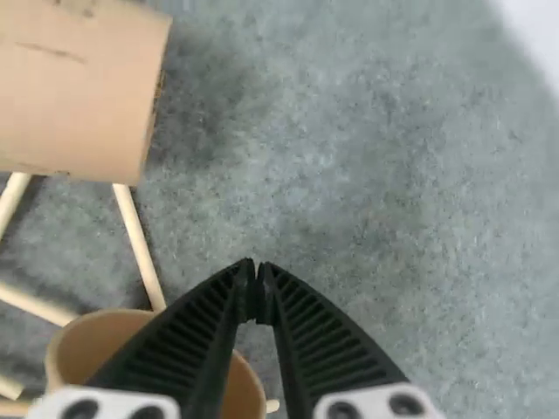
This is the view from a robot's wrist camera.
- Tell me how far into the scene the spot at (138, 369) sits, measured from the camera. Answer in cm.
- 8.4 cm
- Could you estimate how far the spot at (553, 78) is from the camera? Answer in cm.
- 25.4 cm
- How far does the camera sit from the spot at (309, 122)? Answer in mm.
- 198 mm
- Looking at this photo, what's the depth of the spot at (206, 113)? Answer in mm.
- 179 mm
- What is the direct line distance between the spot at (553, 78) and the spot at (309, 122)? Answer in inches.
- 6.9 in
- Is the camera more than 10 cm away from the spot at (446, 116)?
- yes
